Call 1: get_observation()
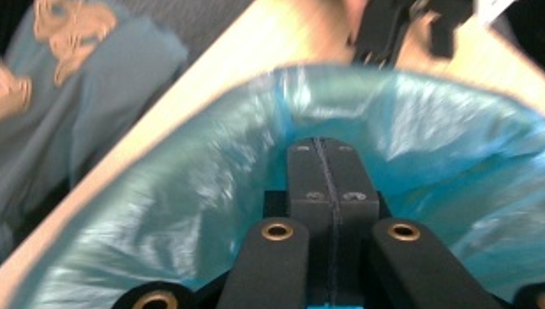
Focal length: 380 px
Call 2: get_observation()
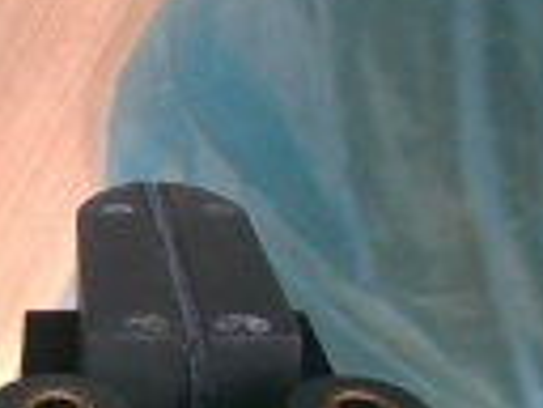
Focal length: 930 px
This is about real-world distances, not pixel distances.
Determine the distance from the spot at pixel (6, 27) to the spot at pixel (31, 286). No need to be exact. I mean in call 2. 0.08 m
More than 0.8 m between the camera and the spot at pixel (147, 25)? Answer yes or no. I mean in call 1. no
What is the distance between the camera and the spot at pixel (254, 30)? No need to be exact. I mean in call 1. 0.34 m
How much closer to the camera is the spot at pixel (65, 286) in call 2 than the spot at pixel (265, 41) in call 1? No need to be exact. 0.06 m
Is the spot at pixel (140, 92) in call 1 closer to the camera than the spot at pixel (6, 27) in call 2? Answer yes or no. no
